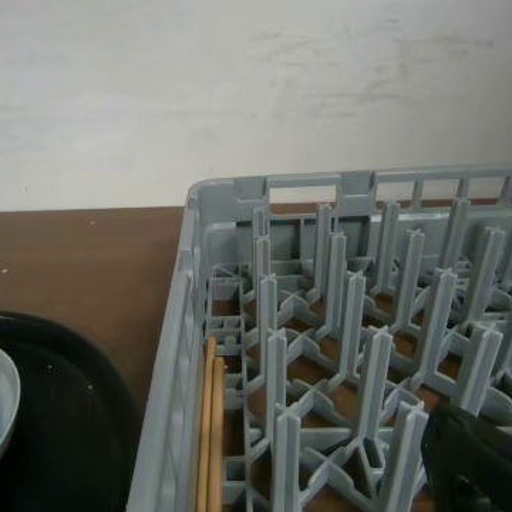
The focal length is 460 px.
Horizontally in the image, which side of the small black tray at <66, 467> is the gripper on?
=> Right.
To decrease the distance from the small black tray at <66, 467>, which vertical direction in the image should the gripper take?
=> Down.
